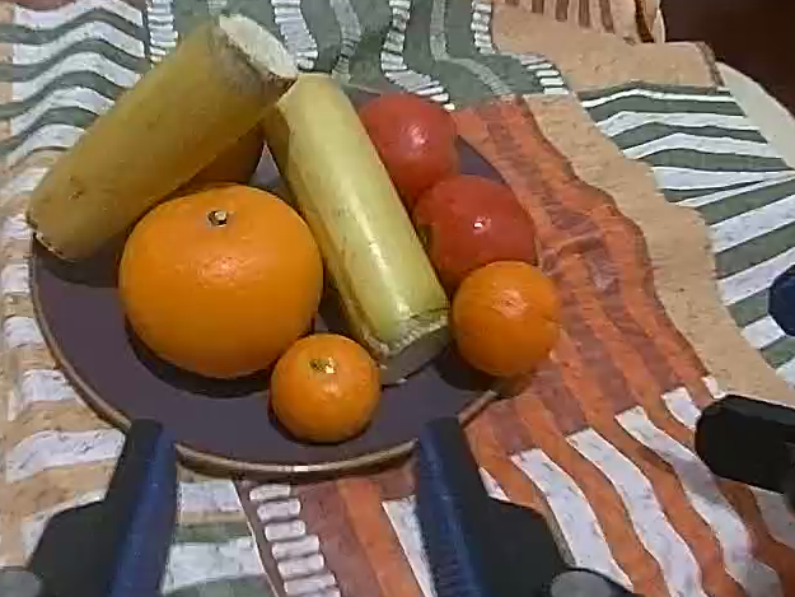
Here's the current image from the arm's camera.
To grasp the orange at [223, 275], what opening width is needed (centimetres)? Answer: 6.6 cm
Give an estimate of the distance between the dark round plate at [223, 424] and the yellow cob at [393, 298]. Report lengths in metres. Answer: 0.069 m
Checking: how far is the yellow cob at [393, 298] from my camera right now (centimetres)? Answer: 25.4 cm
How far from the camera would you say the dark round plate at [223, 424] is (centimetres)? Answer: 25.0 cm
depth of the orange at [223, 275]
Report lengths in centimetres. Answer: 24.1 cm
